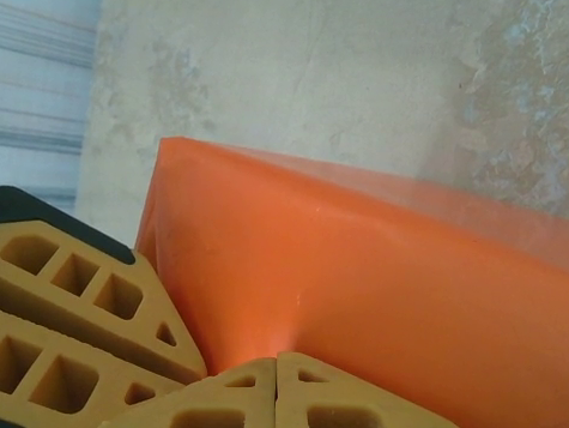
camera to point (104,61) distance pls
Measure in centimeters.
That's 55 cm.
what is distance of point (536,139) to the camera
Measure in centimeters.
Estimated at 21 cm.
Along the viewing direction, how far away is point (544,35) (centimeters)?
Roughly 20 cm.
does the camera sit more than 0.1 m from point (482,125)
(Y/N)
Y
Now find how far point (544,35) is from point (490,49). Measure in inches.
Somewhere around 1 in.
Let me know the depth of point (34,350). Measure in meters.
The depth is 0.09 m.
